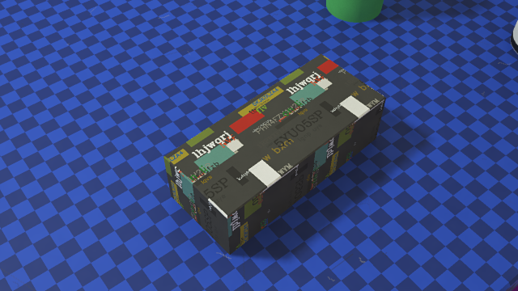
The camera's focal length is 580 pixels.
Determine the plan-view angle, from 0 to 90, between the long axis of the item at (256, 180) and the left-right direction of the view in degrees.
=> 43 deg
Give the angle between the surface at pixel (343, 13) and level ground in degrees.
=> 87 deg
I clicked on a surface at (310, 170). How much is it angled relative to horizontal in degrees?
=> 90 deg
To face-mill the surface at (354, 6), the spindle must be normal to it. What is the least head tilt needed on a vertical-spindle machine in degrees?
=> 87 deg
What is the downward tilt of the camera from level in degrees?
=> 50 deg
